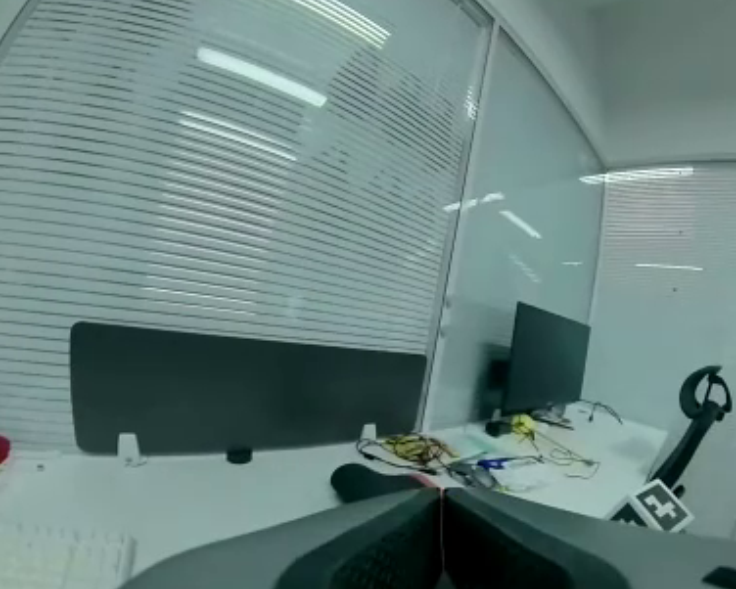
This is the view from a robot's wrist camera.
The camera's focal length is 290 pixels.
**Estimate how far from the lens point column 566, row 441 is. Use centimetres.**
81.0 cm

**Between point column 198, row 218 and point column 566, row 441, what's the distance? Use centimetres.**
125.0 cm

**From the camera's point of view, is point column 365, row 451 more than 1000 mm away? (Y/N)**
N

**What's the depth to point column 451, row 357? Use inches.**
35.3 in

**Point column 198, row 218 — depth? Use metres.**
0.566 m

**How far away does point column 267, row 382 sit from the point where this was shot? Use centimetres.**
59.5 cm

